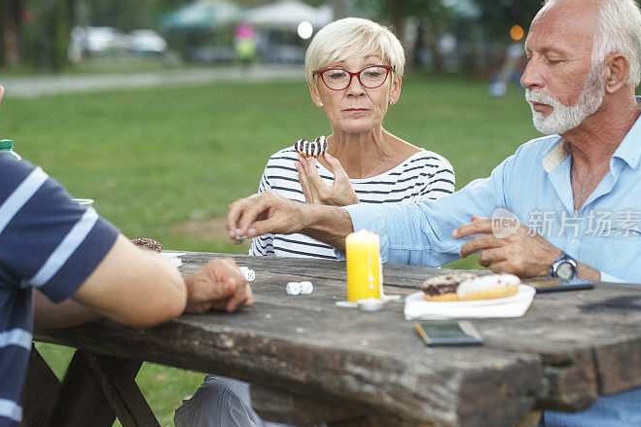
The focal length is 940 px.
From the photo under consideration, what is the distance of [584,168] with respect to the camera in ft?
9.36

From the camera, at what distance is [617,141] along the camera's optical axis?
2.79m

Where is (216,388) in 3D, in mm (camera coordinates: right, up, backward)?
(-309, -521, -2803)

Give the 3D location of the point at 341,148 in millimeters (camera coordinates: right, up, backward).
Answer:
(85, 260, -3777)

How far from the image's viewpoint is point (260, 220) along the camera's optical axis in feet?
9.64

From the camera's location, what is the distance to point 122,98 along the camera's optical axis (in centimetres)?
2263

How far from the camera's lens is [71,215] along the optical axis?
6.29 feet

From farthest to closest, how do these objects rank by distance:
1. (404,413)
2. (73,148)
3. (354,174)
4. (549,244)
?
(73,148) > (354,174) > (549,244) > (404,413)

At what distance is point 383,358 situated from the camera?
174 cm

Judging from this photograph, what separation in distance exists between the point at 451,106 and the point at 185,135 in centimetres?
739

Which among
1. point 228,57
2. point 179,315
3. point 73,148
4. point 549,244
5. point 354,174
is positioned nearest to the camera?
point 179,315

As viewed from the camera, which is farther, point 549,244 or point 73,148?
point 73,148

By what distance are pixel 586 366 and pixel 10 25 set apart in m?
40.0

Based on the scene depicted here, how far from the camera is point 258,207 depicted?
286 cm

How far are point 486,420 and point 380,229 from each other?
1498 mm

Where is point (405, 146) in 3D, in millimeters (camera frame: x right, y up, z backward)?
(338, 268, -3777)

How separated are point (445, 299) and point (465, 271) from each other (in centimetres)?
41

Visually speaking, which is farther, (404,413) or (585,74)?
(585,74)

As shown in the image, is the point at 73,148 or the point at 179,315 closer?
the point at 179,315

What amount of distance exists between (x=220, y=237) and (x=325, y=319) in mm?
5703

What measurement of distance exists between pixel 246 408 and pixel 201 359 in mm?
667

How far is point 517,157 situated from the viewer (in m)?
3.05

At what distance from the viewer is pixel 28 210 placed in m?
1.88
